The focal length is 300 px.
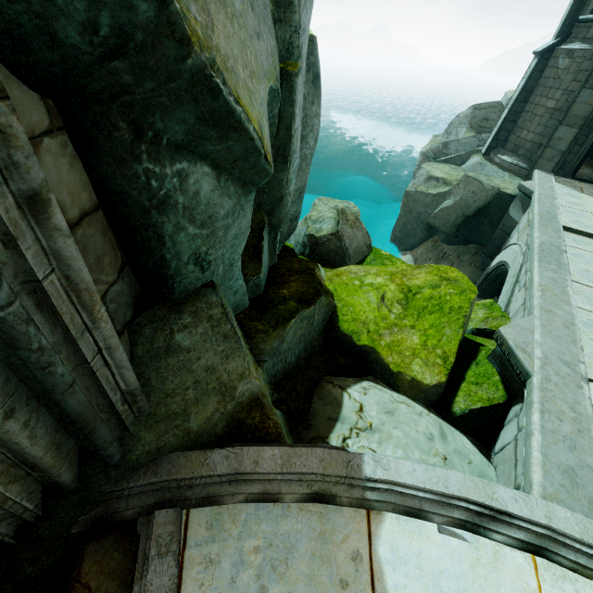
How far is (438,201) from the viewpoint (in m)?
14.2

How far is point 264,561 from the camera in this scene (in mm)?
2488

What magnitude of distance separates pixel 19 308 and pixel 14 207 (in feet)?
1.58

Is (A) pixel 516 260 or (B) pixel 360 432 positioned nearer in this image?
(B) pixel 360 432

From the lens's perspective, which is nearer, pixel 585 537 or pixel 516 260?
pixel 585 537

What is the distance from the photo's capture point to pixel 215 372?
3.07 metres

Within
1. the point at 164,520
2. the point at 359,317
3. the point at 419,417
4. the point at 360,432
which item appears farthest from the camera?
the point at 359,317

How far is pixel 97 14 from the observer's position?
124 centimetres

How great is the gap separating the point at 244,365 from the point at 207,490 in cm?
120

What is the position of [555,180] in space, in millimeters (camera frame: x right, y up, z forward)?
(10399, 4669, 11906)

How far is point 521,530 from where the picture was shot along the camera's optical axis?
9.00 feet

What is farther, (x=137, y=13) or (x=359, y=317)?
(x=359, y=317)

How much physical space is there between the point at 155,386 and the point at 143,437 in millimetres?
486

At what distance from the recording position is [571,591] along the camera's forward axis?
2518 mm

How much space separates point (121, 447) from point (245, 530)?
4.31 feet

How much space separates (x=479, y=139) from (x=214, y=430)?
2037 centimetres

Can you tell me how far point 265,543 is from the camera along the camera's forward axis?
2.58 metres

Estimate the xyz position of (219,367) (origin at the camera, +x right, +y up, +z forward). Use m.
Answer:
(-0.80, -0.74, 3.08)

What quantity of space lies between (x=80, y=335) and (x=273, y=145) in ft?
10.3

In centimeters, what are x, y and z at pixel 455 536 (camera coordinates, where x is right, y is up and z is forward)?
(147, -221, 274)

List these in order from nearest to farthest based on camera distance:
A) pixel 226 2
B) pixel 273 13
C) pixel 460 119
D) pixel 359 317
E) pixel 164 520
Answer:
pixel 226 2
pixel 164 520
pixel 273 13
pixel 359 317
pixel 460 119

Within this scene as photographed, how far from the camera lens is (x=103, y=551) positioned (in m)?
2.52

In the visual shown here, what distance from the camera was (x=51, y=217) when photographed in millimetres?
1438
